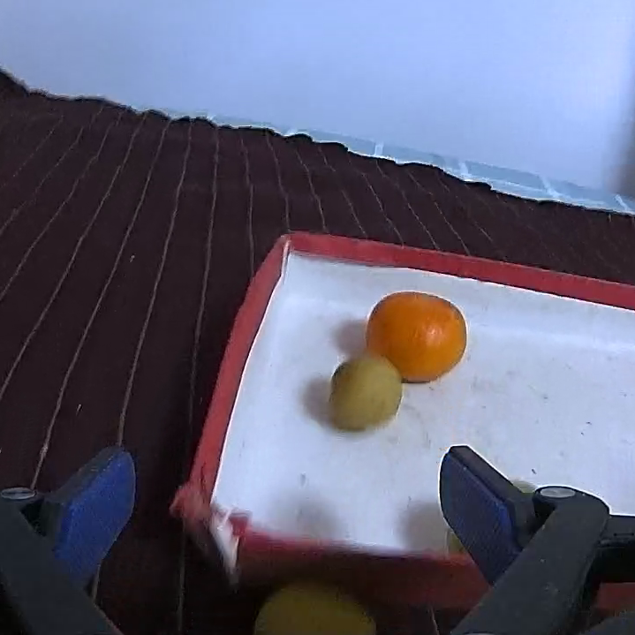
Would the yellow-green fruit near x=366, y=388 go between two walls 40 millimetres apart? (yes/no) Yes
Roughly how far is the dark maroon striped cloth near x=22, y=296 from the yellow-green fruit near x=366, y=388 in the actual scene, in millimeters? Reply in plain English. It's about 173 millimetres.
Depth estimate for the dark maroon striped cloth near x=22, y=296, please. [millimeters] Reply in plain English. The depth is 304 millimetres.
